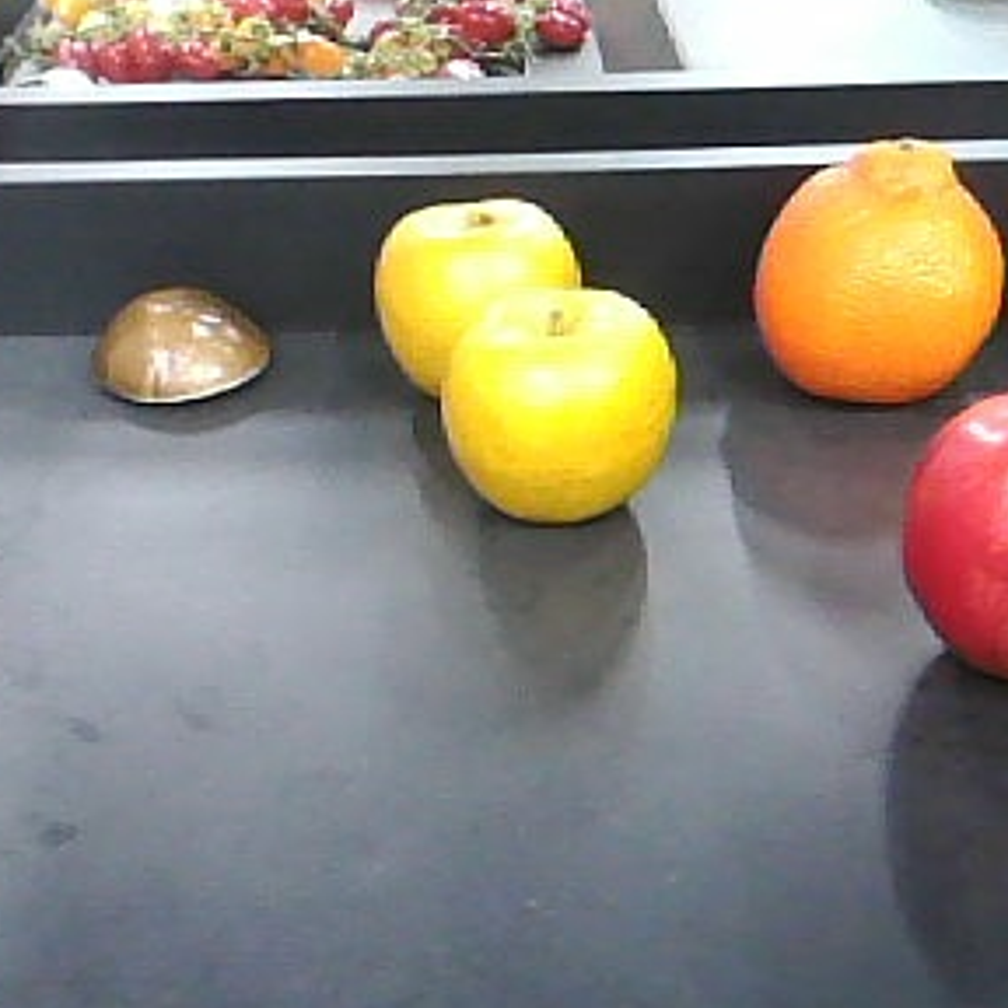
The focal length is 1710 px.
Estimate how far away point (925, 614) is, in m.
0.529
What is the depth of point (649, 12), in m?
1.105
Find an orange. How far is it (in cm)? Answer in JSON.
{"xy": [883, 257], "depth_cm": 65.2}
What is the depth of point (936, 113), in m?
0.831
